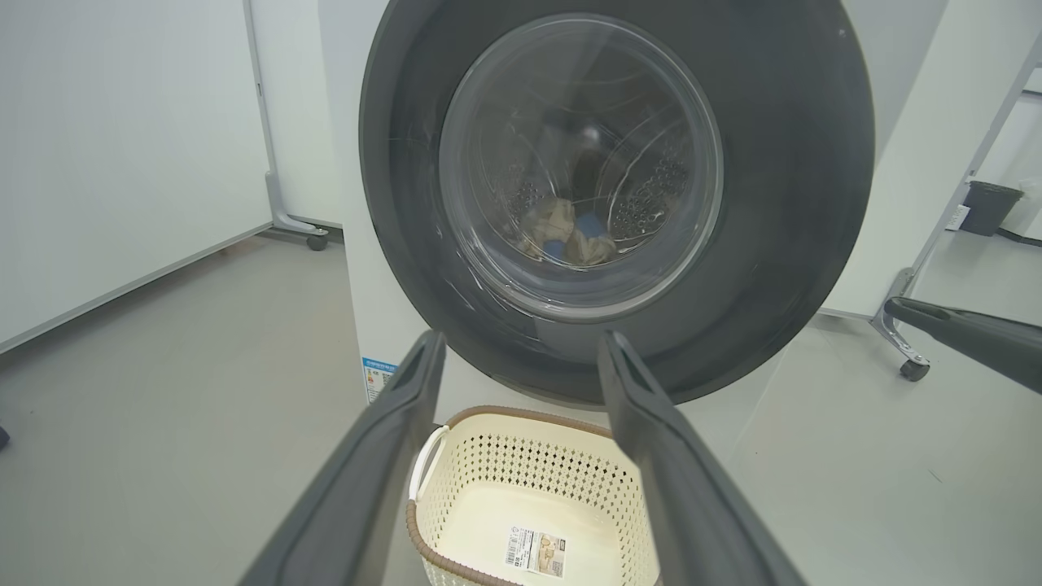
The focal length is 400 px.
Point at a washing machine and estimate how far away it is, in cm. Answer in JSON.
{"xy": [558, 120], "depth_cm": 45.3}
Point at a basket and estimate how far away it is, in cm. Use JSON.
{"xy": [526, 511], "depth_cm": 57.3}
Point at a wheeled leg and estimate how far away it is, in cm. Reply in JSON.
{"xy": [917, 365], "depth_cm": 93.3}
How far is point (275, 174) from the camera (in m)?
1.219
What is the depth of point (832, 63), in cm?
25.4
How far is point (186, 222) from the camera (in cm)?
98.8
